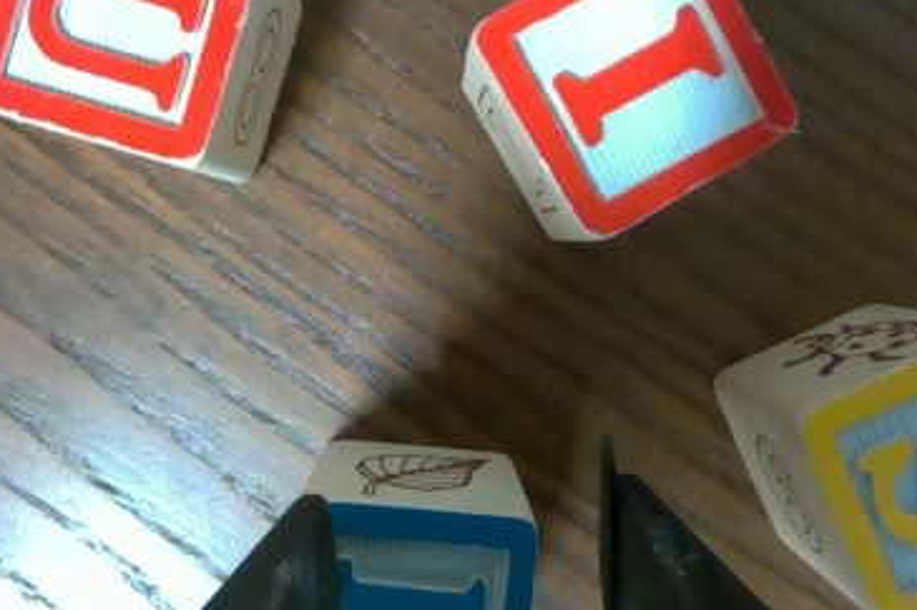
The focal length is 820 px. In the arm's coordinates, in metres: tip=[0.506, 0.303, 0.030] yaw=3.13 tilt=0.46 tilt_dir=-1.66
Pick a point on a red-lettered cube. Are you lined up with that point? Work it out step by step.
Red-lettered cube: pixel (621, 84)
Where the gripper would land: (442, 556)
Error right in the image ≈ 0.021 m
Error up in the image ≈ 0.056 m
Image right, in the arm's axes = (cos(yaw), sin(yaw)) = (cos(3.13), sin(3.13)) = (-1.000, 0.012)
Image up, in the arm's axes = (-sin(yaw), cos(yaw)) = (-0.012, -1.000)
Move = error right × image right + error up × image up = 0.021 × (-1.000, 0.012) + 0.056 × (-0.012, -1.000) = (-0.022, -0.056) m
Target = tip + move = (0.506, 0.303) + (-0.022, -0.056) = (0.484, 0.247) m
Length of the move = √((-0.022)² + (-0.056)²) = 0.060 m
Lined up (within 0.02 m)? 0.060 ≥ 0.02, so no
